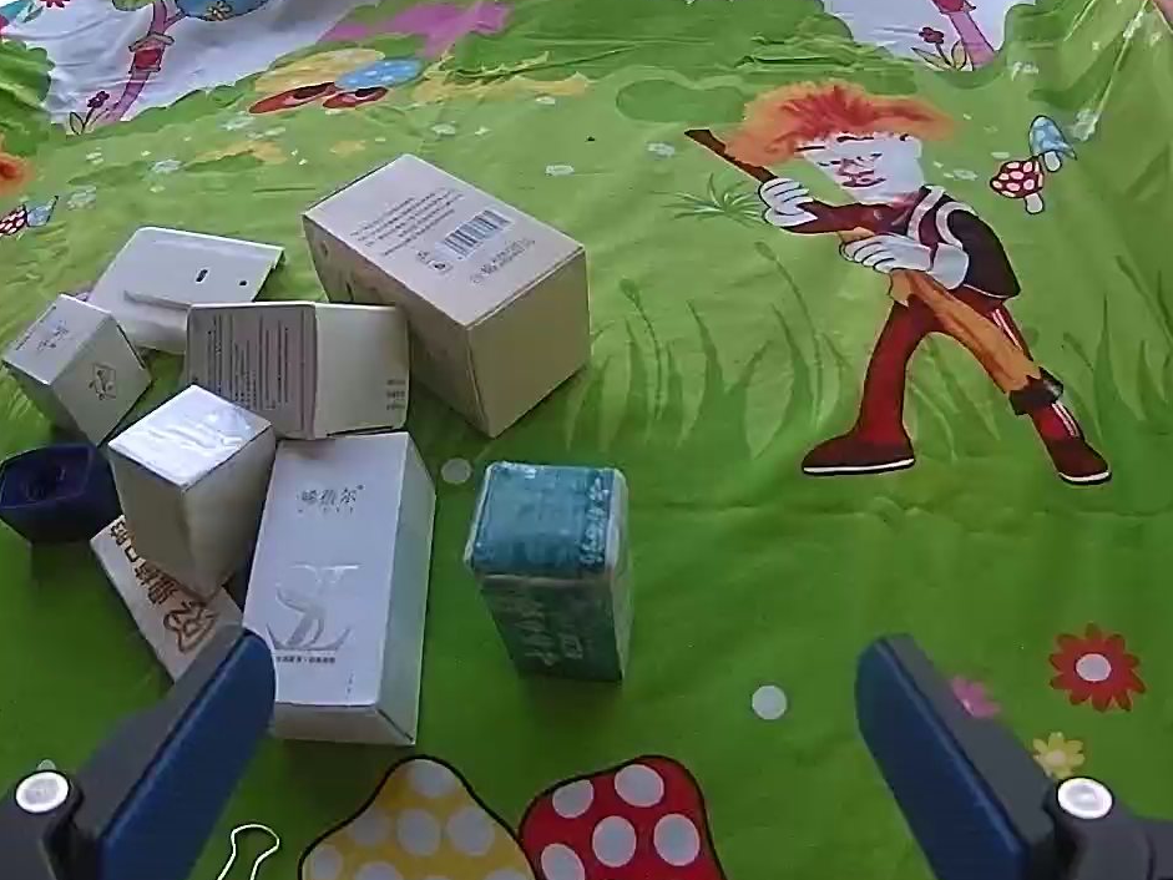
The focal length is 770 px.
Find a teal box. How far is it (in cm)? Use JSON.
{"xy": [550, 566], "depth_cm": 14.9}
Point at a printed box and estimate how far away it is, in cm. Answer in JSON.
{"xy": [294, 364], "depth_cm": 20.8}
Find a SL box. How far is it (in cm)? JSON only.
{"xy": [344, 603], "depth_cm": 18.4}
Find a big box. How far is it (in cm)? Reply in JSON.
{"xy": [450, 289], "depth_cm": 22.5}
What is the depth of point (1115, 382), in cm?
24.3
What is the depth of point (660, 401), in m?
0.260
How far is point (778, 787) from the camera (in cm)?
17.8
